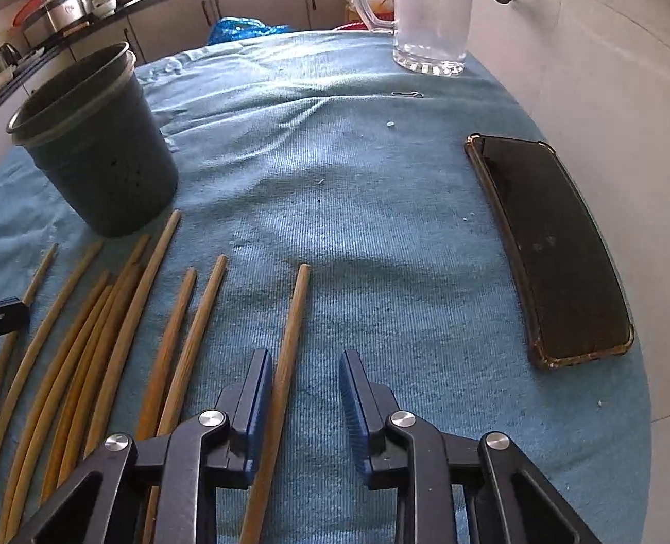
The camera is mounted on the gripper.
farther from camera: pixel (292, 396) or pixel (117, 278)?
pixel (117, 278)
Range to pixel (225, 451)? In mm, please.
67 millimetres
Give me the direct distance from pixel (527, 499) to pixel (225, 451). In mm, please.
75 millimetres
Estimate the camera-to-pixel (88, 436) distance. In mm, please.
101 millimetres
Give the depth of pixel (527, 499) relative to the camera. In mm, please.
48 millimetres
